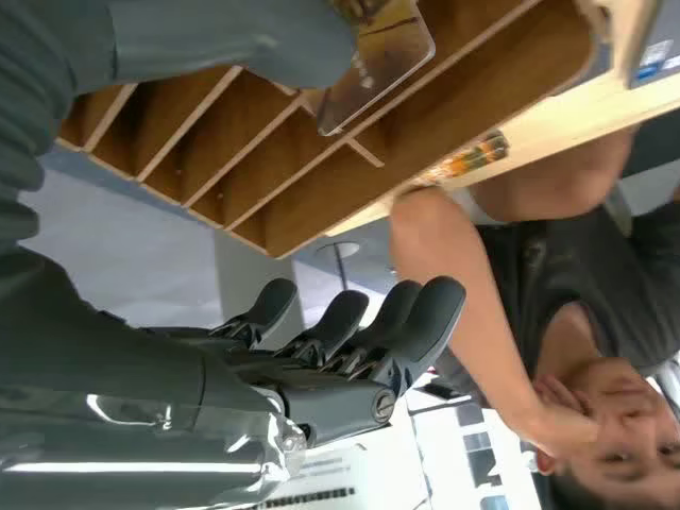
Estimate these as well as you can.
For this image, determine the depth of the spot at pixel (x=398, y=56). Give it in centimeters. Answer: 15.2 cm
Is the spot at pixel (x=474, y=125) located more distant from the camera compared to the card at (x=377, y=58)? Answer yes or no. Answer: yes
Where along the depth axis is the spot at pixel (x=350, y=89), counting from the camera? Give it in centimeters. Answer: 16.7 cm
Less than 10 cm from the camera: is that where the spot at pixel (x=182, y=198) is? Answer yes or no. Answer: no
